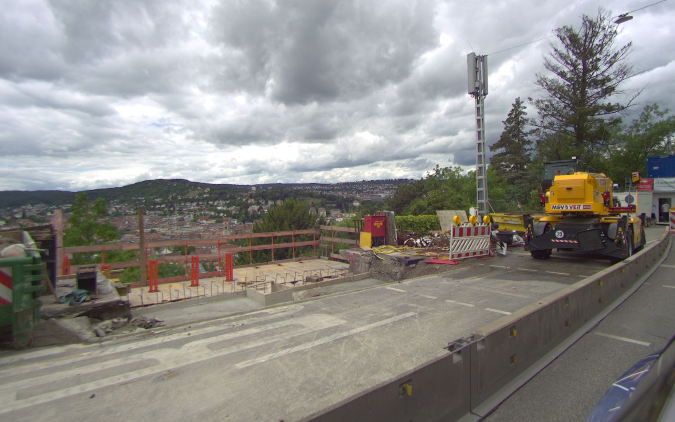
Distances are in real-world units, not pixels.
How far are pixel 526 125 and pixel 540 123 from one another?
3238mm

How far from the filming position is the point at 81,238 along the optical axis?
19.0 m

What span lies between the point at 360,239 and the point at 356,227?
2.91m

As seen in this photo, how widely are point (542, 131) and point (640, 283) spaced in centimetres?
3072

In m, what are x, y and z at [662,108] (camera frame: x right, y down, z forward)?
(30.74, -9.37, 34.33)

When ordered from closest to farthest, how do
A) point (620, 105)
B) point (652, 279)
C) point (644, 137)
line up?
point (652, 279) < point (620, 105) < point (644, 137)

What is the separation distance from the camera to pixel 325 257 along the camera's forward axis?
14715 mm

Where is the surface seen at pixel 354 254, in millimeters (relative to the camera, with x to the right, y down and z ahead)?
(551, 1338, 11537)

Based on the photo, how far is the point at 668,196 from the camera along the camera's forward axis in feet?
104

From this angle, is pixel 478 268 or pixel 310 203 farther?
pixel 310 203

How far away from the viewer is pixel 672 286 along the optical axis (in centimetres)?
679

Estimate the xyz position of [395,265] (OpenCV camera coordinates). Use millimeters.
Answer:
(1664, 1504, 10473)

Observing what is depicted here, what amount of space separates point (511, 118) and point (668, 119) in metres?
13.5

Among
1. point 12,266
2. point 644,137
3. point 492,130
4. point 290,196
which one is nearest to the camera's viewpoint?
point 12,266

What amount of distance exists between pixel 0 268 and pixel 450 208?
61.0ft

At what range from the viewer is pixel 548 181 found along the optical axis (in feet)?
38.5

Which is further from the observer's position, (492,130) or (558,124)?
(558,124)

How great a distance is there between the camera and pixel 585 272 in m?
8.36

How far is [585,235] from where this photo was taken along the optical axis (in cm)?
946

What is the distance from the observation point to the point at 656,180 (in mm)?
30244

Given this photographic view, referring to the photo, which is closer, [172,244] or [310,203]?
[172,244]

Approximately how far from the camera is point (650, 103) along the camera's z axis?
34657mm

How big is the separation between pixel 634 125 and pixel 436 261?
36771 mm
